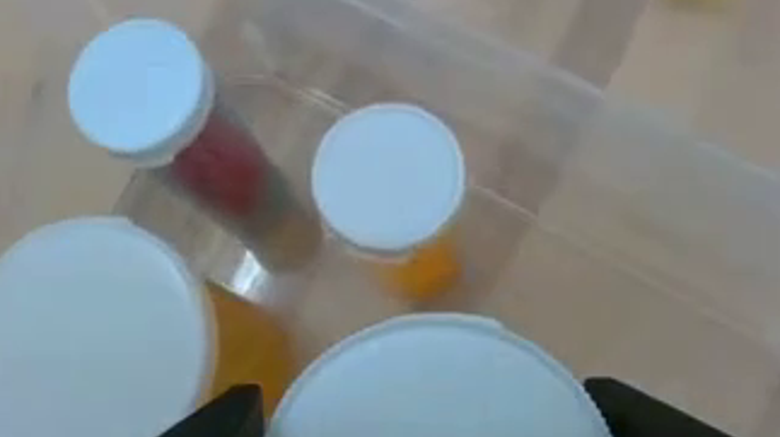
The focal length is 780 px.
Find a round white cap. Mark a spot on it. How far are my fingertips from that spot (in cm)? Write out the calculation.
Where the fingertips would meet: pixel (419, 417), depth ≈ 11.0 cm
Round white cap: pixel (392, 179), depth ≈ 13.3 cm
Forward = object depth − fingertip depth = 13.3 − 11.0 = 2.3 cm
Right of the fingertips ≈ -0.2 cm
Down from the fingertips ≈ -3.6 cm
Distance = √(forward² + right² + down²) = √(2.3² + (-0.2)² + (-3.6)²) = 4.3 cm
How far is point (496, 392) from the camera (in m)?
0.091
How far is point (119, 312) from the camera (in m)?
0.132
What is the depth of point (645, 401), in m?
0.095
